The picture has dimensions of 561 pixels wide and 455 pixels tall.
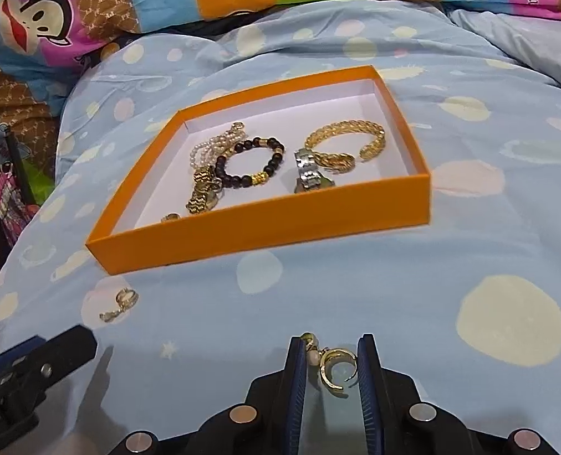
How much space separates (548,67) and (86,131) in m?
0.752

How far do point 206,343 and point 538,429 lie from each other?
0.476 ft

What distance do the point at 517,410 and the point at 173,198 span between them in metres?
0.259

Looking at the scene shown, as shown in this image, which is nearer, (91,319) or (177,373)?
(177,373)

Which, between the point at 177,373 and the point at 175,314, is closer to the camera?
the point at 177,373

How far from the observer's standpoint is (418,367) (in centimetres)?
11.5

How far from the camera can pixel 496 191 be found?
17.3 centimetres

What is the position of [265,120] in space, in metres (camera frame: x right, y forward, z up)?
(-0.016, 0.327, 0.105)

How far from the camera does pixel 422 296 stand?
0.137 metres

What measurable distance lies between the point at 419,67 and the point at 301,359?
1.270ft

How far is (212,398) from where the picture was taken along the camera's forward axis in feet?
0.428

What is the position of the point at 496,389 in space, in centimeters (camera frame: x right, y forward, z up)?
(7.8, 9.7, -5.9)

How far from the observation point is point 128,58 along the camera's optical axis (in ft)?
1.852

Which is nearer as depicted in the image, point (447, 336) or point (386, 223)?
point (447, 336)

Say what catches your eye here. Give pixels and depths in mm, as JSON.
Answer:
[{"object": "gold earring", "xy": [337, 367], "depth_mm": 124}]

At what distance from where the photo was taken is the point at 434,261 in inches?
5.84

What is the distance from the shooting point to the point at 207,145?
0.287 metres

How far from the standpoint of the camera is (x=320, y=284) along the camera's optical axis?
158mm
